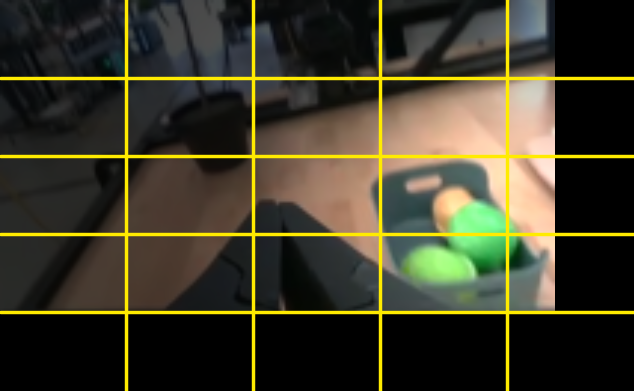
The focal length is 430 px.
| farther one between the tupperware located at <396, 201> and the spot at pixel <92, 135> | The spot at pixel <92, 135> |
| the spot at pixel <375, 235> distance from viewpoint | 45.7 centimetres |
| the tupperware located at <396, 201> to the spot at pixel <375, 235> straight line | 4.1 centimetres |
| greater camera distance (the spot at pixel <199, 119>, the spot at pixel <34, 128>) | The spot at pixel <34, 128> |
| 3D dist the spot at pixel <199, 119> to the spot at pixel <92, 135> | 368.4 centimetres |
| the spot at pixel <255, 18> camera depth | 59.0 centimetres |
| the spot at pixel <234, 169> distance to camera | 66.5 centimetres |
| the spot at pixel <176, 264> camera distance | 49.1 centimetres |
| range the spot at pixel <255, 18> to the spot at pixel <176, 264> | 34.0 centimetres |
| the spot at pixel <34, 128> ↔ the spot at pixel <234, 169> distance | 481.2 centimetres |
